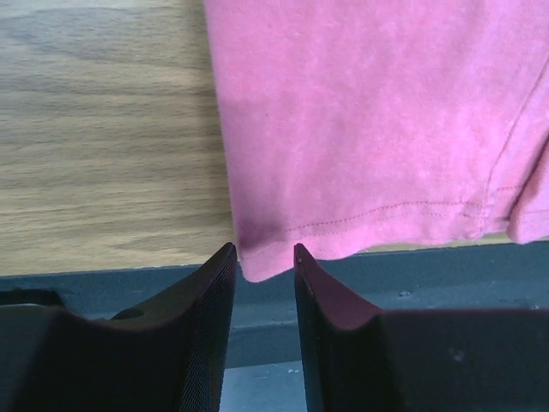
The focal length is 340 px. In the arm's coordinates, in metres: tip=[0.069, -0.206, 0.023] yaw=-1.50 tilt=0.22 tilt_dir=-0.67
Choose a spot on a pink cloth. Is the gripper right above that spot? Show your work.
Pink cloth: pixel (383, 122)
Where the gripper would land: (262, 238)
Gap right in the image: about 0.049 m
Gap up in the image: about 0.053 m
Image right, in the arm's axes = (cos(yaw), sin(yaw)) = (cos(-1.50), sin(-1.50)) = (0.071, -0.997)
Image up, in the arm's axes = (-sin(yaw), cos(yaw)) = (0.997, 0.071)
Move = gap right * image right + gap up * image up = 0.049 * (0.071, -0.997) + 0.053 * (0.997, 0.071) = (0.056, -0.045) m
Goal = tip + move = (0.069, -0.206) + (0.056, -0.045) = (0.125, -0.251) m
Length of the move = sqrt(0.056^2 + (-0.045)^2) = 0.072 m
Lined up (within 0.02 m)? 0.072 >= 0.02, so no
